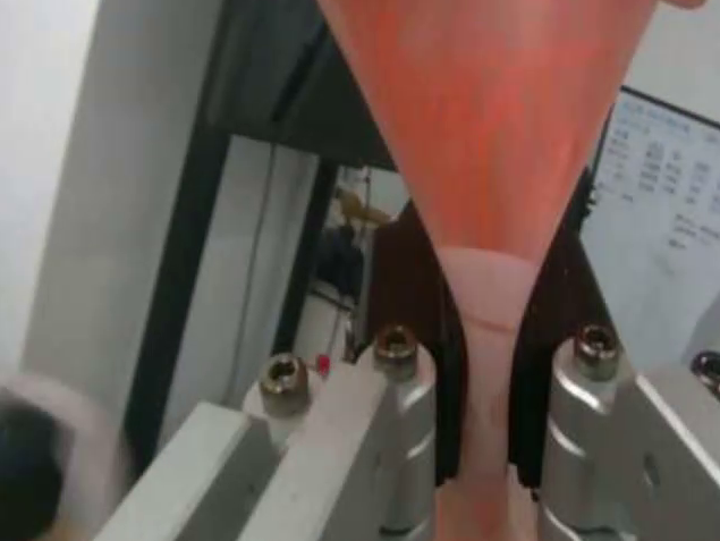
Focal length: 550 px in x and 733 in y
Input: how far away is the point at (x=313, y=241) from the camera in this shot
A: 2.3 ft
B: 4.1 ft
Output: B: 4.1 ft
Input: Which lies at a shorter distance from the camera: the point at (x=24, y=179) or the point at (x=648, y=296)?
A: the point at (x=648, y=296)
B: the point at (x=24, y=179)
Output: B: the point at (x=24, y=179)
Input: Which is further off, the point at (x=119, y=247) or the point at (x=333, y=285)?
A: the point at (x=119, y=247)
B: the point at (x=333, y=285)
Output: B: the point at (x=333, y=285)
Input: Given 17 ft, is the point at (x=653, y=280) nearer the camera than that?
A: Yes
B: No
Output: A: Yes
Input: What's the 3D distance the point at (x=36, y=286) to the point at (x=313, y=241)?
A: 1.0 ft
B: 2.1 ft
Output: B: 2.1 ft
